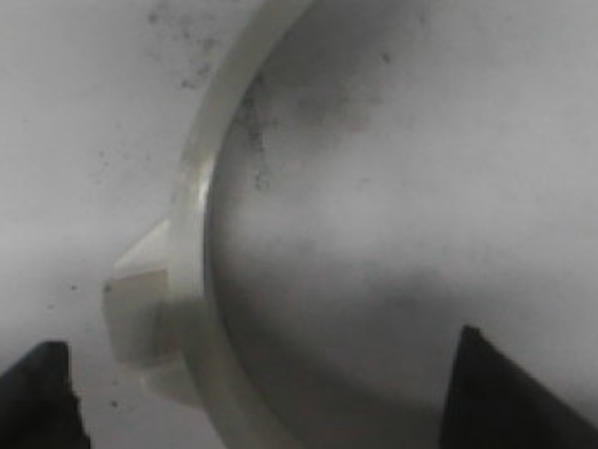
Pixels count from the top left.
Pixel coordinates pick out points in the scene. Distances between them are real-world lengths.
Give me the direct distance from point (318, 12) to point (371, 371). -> 7 centimeters
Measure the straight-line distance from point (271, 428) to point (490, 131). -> 7 centimeters
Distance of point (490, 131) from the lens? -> 15 centimeters
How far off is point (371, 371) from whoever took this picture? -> 15 centimeters
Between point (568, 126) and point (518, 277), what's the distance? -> 3 centimeters
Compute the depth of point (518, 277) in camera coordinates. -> 15 centimeters
